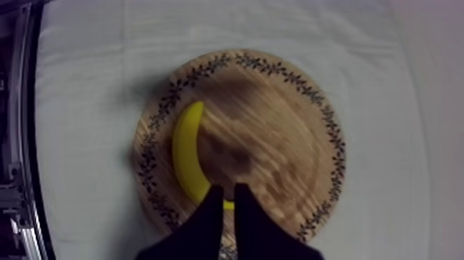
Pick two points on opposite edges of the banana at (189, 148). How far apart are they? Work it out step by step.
True size ≈ 11.6 cm
Opposite edges: (186, 109), (194, 202)
Size in pixels = √((194 − 186)² + (202 − 109)²) = 93 px
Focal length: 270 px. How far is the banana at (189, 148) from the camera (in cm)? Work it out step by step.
Depth = focal length × true size ÷ size in pixels = 270 × 11.6 ÷ 93 = 33.7 cm
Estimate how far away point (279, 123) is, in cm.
37.6
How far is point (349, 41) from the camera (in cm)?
42.3
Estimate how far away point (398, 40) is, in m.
0.457
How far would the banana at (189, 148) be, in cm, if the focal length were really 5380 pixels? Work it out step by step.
Depth = focal length × true size ÷ size in pixels = 5380 × 11.6 ÷ 93 = 671.1 cm
